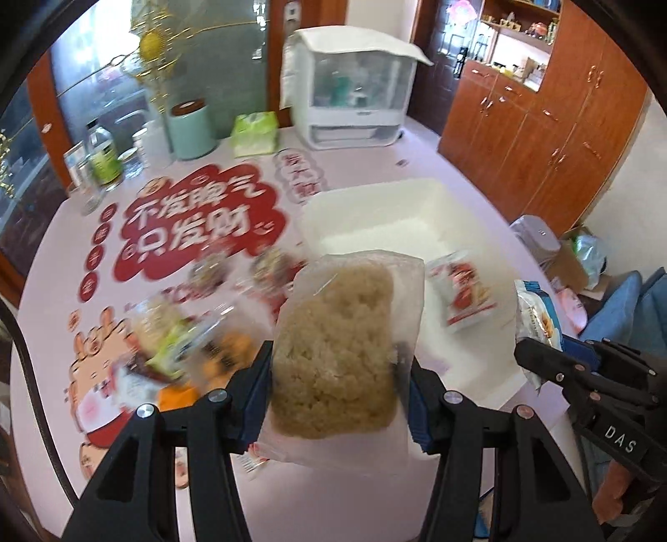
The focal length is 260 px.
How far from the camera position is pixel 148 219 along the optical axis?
0.378 metres

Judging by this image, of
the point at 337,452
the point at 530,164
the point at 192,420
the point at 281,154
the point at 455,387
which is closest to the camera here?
the point at 192,420

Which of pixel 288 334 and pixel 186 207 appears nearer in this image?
pixel 288 334

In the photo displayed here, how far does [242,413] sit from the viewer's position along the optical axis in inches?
2.77

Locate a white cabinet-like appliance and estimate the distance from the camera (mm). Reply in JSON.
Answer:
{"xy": [354, 91], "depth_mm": 432}

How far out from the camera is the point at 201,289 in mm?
294

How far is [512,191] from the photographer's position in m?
1.392

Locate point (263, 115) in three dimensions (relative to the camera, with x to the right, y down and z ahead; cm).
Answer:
(-15.8, -38.5, 48.6)

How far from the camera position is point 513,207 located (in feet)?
4.711

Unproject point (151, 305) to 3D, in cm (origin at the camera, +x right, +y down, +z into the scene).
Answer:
(-23.0, 2.9, 26.8)

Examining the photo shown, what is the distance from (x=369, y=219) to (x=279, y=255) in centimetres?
14.8

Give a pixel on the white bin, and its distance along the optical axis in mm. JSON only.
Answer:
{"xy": [371, 208], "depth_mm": 359}

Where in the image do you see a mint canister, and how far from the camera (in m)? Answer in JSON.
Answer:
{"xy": [192, 129], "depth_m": 0.430}

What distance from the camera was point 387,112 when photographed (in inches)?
18.58

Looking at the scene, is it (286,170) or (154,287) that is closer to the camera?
(154,287)

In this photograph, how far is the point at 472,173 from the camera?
169.6cm

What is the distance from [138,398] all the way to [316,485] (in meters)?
0.208

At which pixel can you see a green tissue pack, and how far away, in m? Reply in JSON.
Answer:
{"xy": [254, 133], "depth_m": 0.459}

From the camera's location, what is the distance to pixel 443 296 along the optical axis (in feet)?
1.024

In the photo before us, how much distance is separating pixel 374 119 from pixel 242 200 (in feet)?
1.091

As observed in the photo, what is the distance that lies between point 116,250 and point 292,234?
0.329 meters
